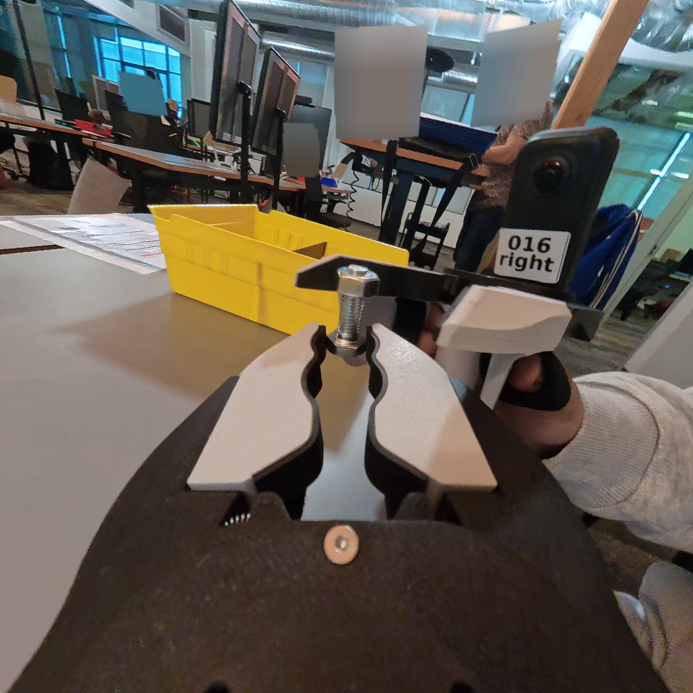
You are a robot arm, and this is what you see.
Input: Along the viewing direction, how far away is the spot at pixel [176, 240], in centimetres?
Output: ~33.5 cm.
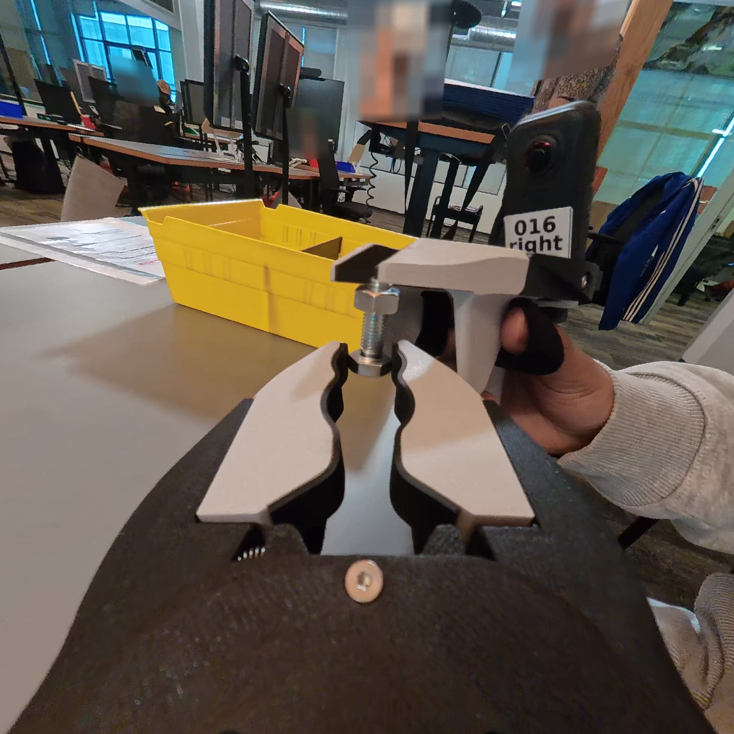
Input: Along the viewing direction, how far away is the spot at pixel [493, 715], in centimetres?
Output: ~3.8 cm.
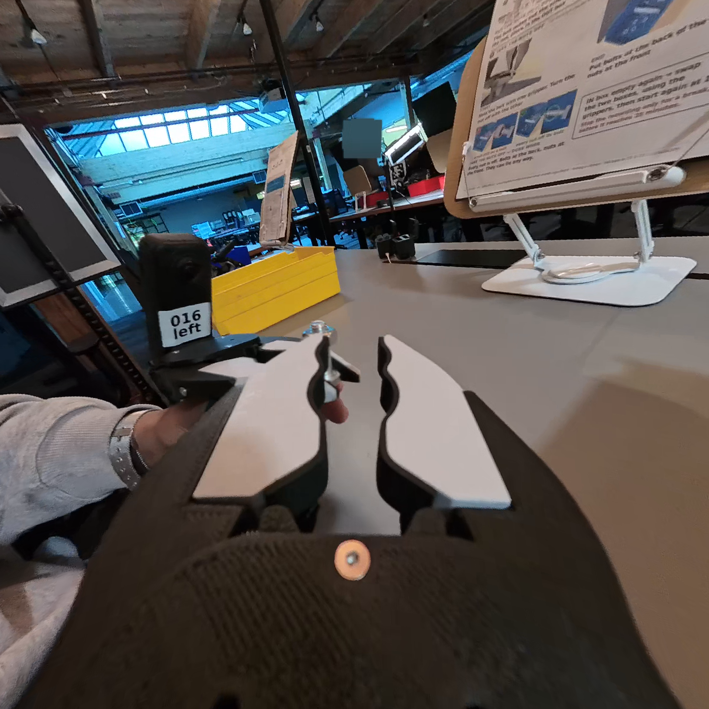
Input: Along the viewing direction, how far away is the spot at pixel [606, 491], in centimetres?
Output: ~18.6 cm.
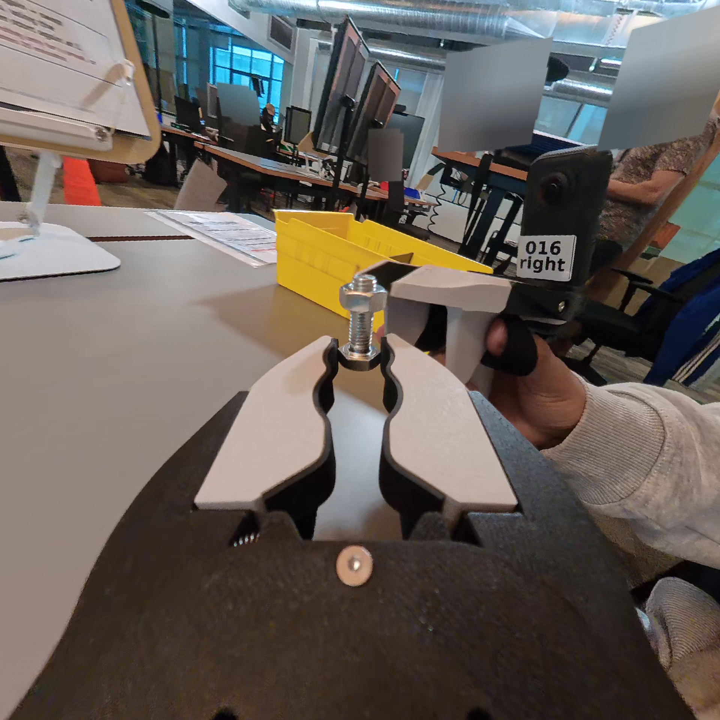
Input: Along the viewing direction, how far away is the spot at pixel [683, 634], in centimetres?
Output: ~22.0 cm.
